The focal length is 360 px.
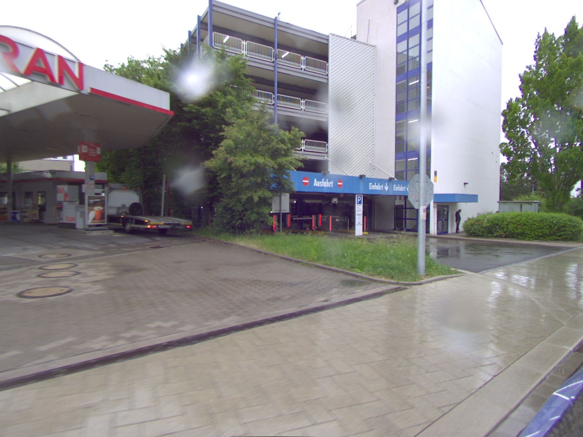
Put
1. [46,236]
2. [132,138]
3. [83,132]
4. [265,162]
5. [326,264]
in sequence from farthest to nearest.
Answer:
[132,138] → [83,132] → [46,236] → [265,162] → [326,264]

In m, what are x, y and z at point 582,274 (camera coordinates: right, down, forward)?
(7.33, 1.36, 9.52)

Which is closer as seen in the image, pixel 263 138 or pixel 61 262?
pixel 61 262

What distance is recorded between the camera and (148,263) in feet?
28.4

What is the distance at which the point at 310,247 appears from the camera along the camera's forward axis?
10484 mm

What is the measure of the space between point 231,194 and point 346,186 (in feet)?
25.8

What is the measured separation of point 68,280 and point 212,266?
3.04 meters

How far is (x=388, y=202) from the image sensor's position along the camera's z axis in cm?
3035

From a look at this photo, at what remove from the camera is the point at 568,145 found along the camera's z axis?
2545cm

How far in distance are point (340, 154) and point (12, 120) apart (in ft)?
71.3

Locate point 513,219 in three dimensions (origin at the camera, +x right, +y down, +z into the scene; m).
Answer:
(13.17, 0.07, 22.19)

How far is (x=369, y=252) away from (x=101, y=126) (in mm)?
13154

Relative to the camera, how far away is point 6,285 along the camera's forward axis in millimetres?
6066

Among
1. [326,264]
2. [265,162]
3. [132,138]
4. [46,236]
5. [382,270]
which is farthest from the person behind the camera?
[132,138]

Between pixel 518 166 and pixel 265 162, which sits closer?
pixel 265 162

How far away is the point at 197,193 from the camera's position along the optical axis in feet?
60.3

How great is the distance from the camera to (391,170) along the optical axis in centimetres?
2999

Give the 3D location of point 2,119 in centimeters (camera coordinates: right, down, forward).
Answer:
(-1184, -390, 1419)

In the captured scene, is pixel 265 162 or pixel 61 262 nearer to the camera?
pixel 61 262

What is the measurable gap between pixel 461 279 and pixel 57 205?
1721 centimetres

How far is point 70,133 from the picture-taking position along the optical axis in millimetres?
16976

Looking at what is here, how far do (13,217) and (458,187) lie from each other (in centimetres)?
3523

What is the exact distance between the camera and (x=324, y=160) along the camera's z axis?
32251mm
